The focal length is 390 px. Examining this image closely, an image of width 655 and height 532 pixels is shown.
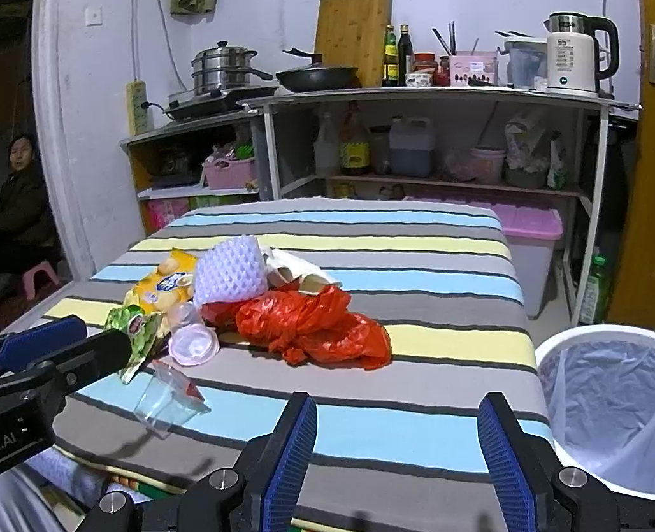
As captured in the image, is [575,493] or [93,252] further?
[93,252]

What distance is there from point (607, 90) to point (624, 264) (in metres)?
0.665

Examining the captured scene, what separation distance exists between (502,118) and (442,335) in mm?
1275

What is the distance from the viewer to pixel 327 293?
27.0cm

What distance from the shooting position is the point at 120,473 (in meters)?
0.204

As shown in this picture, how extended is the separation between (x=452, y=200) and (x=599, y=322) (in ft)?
2.161

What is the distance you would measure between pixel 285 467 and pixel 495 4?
156.5 centimetres

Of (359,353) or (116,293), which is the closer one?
(359,353)

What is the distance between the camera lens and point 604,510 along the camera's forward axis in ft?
0.167

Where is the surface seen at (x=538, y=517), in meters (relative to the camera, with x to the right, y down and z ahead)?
(0.040, 0.049, 0.057)

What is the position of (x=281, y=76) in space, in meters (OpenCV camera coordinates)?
(-0.181, -0.659, 1.251)

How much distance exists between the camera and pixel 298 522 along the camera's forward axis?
0.166m

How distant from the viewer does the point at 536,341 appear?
1046 millimetres

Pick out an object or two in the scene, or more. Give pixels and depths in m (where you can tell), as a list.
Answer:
- pink-lidded box (531, 253): 1.039 m
- white lined bin (646, 406): 0.323 m
- red bag (315, 330): 0.284 m
- person (15, 196)

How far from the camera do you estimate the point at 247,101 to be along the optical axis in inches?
46.93

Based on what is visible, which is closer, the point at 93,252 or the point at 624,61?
the point at 624,61

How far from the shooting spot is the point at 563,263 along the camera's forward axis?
52.59 inches

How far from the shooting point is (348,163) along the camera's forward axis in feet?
4.779
